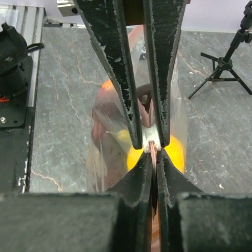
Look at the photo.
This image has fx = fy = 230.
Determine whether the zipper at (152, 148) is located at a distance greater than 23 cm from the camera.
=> no
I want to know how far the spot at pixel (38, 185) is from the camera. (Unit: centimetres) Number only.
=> 41.4
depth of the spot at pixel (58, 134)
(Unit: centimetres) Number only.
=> 47.1
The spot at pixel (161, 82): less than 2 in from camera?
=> no
